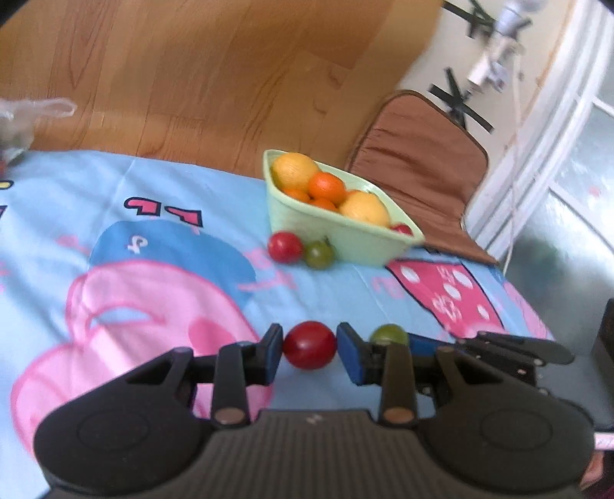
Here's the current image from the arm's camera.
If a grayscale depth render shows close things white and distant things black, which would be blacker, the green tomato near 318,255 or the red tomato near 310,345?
the green tomato
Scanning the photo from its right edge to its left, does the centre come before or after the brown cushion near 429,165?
after
